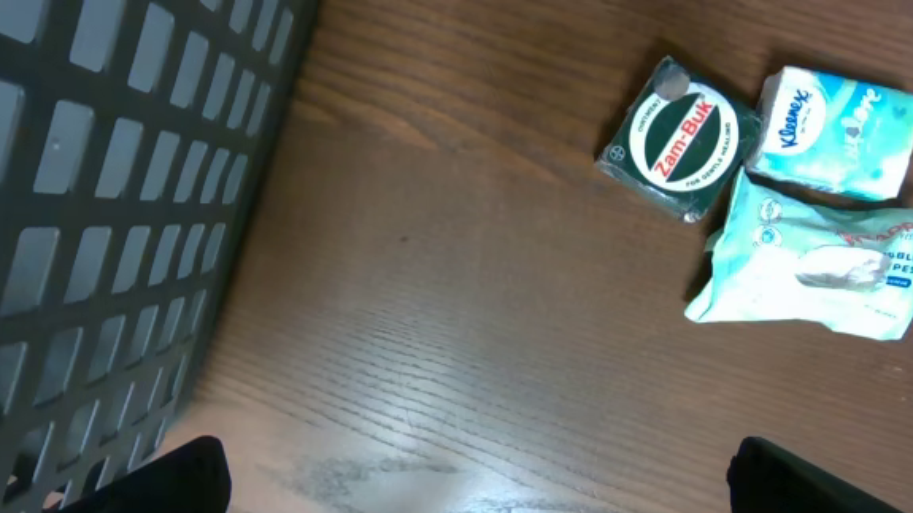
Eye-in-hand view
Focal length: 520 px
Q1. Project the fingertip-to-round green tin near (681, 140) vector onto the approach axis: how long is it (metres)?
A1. ~0.204 meters

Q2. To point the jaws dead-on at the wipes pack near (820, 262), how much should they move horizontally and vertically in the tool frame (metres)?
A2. Right by 0.175 meters, down by 0.030 meters

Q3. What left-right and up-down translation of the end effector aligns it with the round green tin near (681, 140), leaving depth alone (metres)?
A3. Right by 0.109 meters, up by 0.023 meters

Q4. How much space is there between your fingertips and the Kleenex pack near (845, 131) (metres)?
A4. ~0.272 meters

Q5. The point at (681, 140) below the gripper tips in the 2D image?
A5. No

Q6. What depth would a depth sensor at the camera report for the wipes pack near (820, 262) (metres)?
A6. ~0.258 meters

